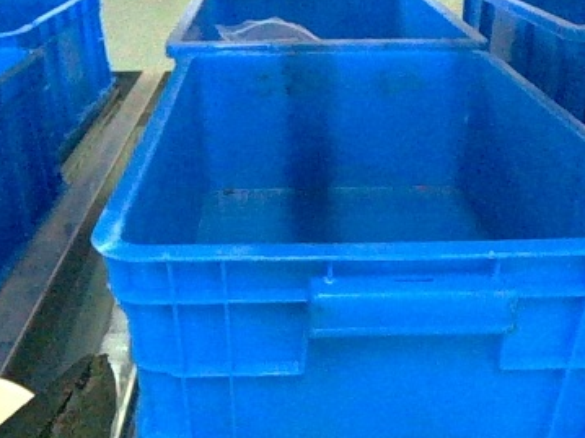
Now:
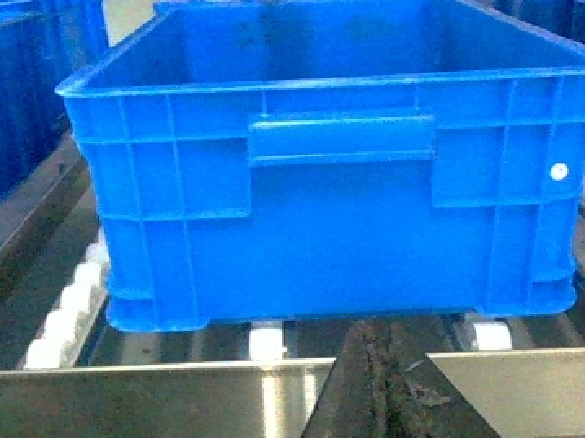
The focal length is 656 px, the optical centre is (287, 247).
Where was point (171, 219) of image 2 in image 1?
[216, 375]
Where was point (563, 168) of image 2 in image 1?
out of view
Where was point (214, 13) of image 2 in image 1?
[233, 63]
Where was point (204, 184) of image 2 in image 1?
[255, 343]
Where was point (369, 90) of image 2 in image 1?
[446, 259]
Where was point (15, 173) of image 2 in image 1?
[18, 235]
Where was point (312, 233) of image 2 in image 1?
[367, 391]
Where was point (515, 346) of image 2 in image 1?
out of view
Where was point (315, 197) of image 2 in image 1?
[375, 358]
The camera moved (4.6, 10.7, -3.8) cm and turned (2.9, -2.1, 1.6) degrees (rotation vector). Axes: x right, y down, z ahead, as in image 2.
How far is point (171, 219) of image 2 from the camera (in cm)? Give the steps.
Match in image 1: (216, 375)
Lens distortion: small
Corrected for the turn = (216, 375) rotated by (-2.9, 2.1, -1.6) degrees = (244, 411)
Disparity in y = 411 − 219 = 192 px
Pixels from centre = 411 − 247 = 164 px
Depth = (focal length × move down − pixels from centre × move ahead) / disparity = (656 × 10.7 − 164 × (-3.8)) / 192 = (7019.2 − (-623.2)) / 192 = 7642.4 / 192 = 39.8 cm
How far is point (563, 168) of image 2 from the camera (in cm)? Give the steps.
Match in image 1: out of view, so can't triangulate
Estimated depth ≈ 39.0 cm
